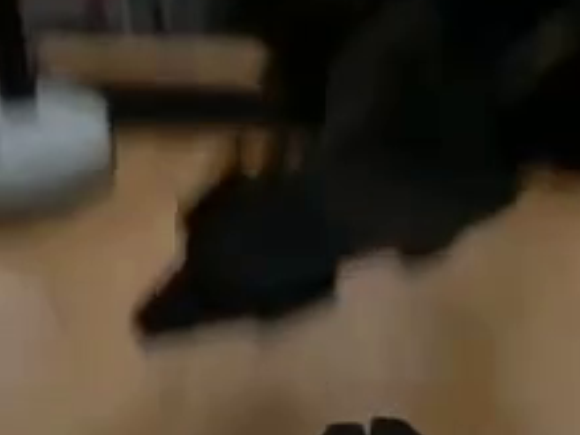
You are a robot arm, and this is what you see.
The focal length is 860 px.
Query: Report the depth value at point [369, 391]. Tell me briefly.
Result: Roughly 336 mm.
Query: Can you tell how far point [374, 303] is from the camera? Answer in a sentence.
Result: I'd say 393 mm.
Query: For the log: distance between point [311, 409] and point [104, 250]? Answer in a sentence.
Result: It's about 164 mm.
